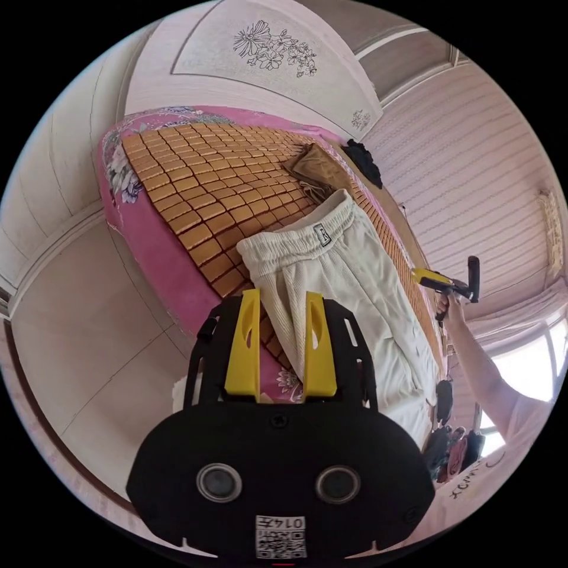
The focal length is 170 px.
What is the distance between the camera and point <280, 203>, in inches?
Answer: It's roughly 11.2 inches from the lens.
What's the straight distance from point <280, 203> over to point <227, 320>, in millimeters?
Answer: About 262 millimeters apart.
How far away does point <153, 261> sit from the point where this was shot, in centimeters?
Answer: Approximately 16.1 centimeters.
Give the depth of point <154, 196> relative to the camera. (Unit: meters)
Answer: 0.158 meters.
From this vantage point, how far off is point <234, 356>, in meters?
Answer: The depth is 0.072 meters.
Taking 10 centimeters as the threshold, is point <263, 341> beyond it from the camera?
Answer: Yes.
